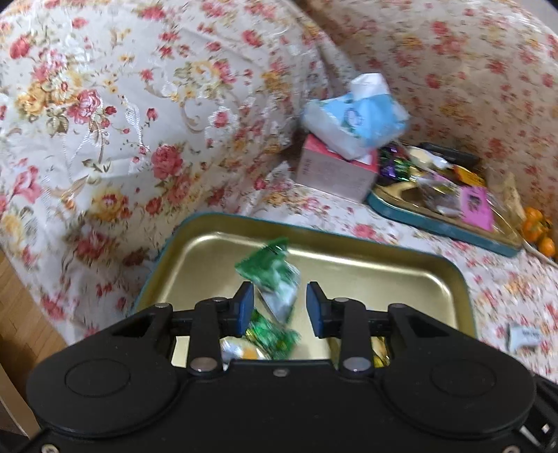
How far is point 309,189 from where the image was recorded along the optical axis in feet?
1.17

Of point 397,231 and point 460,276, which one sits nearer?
point 460,276

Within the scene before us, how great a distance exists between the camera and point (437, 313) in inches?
9.33

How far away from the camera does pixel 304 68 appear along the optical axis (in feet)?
1.02

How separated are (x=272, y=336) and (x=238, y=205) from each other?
18.0cm

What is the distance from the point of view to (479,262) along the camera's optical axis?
28.7 centimetres

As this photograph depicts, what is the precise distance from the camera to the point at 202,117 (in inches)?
7.42

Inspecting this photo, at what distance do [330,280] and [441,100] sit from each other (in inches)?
13.83

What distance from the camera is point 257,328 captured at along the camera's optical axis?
201 millimetres

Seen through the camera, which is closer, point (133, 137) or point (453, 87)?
point (133, 137)

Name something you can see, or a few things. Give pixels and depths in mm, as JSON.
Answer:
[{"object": "green-white snack packet", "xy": [275, 278], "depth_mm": 224}, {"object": "gold tray", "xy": [457, 278], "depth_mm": 238}]

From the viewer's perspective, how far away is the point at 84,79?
0.12 metres

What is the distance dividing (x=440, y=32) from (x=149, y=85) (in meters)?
0.39

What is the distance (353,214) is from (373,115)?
13.3cm

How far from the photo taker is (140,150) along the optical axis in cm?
15.2

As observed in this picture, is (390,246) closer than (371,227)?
Yes

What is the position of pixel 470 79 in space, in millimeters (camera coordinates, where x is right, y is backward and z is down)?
(294, -275, -230)

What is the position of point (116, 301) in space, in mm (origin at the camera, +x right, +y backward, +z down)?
(-134, -173, 60)
